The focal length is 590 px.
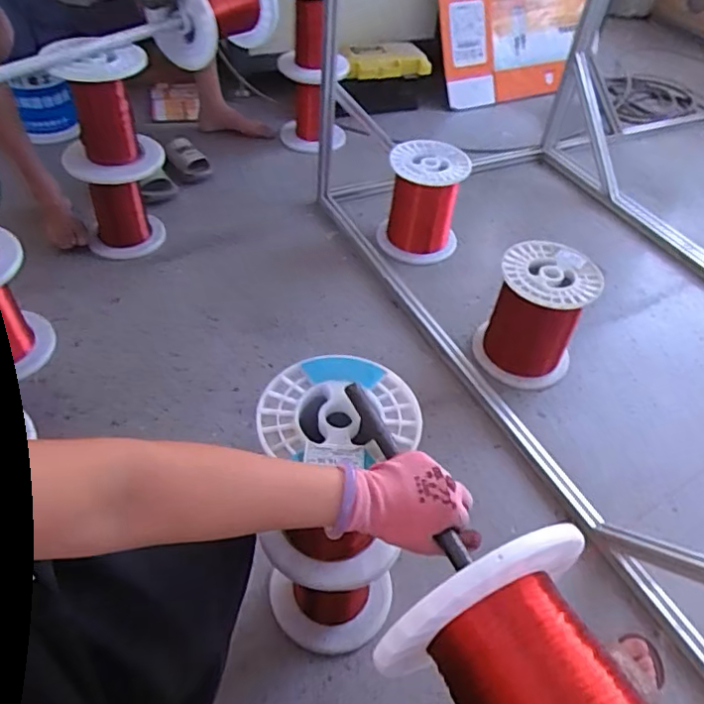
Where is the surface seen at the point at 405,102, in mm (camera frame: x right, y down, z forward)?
(188, -882, 2085)

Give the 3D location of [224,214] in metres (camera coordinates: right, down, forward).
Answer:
(-0.336, -0.362, 1.554)

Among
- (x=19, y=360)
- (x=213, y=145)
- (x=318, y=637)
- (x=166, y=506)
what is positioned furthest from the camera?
(x=213, y=145)

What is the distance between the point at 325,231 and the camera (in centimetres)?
154.4

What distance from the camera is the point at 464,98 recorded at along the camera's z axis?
7.026 feet

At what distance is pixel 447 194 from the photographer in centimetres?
137.5

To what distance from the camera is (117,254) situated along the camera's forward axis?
1444 mm

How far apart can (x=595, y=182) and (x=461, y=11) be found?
31.29 inches

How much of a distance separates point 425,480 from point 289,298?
2.986 feet

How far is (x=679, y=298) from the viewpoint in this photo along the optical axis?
147.7cm

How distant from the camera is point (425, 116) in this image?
2128 mm

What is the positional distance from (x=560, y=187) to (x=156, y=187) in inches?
46.30

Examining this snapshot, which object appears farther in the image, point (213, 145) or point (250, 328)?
point (213, 145)

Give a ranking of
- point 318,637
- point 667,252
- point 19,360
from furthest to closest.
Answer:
point 667,252, point 19,360, point 318,637

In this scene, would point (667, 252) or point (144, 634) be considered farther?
point (667, 252)

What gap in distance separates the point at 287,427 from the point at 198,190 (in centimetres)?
122.5

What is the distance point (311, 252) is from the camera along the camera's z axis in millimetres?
1481

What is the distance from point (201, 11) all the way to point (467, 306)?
898 mm

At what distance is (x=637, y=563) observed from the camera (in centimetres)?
95.7

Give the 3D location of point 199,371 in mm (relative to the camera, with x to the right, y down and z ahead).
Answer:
(-314, 40, 1215)

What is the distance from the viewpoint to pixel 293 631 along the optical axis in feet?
2.874

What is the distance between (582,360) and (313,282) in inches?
25.45

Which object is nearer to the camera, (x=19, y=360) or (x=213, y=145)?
(x=19, y=360)
